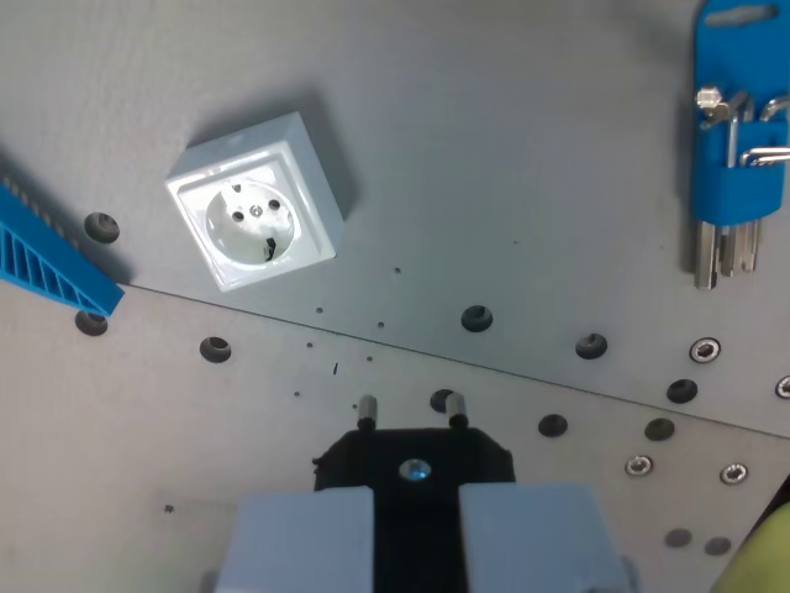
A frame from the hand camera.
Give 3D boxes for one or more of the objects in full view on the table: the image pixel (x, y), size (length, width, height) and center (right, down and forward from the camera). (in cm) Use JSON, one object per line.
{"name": "white power socket", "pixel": [258, 203], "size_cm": [6.3, 6.2, 5.1], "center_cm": [-6.4, -4.8, 36.8]}

